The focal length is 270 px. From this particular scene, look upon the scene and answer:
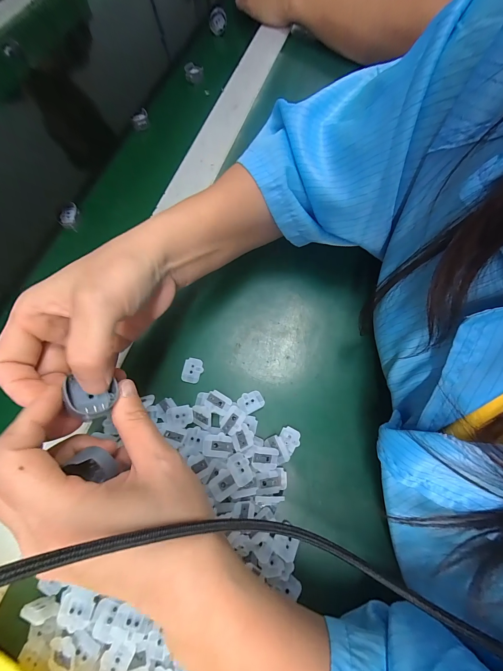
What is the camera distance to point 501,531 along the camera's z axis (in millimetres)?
135

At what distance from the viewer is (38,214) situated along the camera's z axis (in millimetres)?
1027

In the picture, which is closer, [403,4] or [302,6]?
[403,4]

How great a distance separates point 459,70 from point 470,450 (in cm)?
20.2

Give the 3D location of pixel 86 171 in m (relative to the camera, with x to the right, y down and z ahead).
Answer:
(-0.644, -0.639, 1.059)

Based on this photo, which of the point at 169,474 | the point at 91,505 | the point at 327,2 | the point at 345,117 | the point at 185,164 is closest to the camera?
the point at 91,505

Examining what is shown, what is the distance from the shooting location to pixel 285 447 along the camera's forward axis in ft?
0.716

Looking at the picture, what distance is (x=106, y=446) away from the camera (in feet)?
0.520

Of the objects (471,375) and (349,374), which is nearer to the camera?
(471,375)

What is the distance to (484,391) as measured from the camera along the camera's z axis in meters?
0.147

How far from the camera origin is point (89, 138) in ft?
3.273

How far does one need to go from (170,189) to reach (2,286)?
1.193m

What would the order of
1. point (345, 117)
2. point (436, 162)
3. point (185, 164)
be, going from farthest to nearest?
point (185, 164) → point (345, 117) → point (436, 162)

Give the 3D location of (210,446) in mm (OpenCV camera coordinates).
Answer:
(-31, 83, 205)

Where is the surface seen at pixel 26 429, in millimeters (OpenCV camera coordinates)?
(-97, 41, 117)

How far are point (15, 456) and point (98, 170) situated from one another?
4.383 feet

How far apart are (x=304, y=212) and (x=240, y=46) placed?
0.563m

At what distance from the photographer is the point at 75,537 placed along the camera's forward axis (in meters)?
0.106

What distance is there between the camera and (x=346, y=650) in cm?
13.8

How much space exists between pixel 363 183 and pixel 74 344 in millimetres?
214

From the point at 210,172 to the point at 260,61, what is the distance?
0.265 meters

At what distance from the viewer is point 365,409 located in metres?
0.232

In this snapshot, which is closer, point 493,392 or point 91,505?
point 91,505
